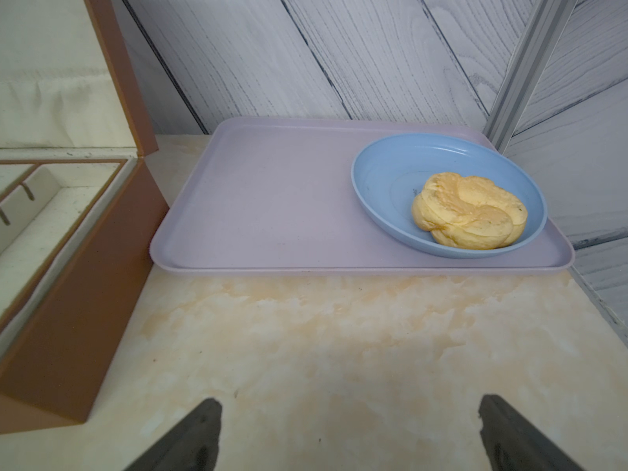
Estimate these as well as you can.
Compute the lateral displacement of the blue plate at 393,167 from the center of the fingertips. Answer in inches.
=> That's 2 in to the right.
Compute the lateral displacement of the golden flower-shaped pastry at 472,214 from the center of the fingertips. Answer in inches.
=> That's 4 in to the right.
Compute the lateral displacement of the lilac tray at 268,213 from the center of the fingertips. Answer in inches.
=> That's 3 in to the left.
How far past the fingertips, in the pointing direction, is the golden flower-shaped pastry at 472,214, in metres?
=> Roughly 0.15 m.
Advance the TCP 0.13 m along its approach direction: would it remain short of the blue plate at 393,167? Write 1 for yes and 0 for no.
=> 1
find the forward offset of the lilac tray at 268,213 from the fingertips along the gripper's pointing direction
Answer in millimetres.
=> 179 mm forward.
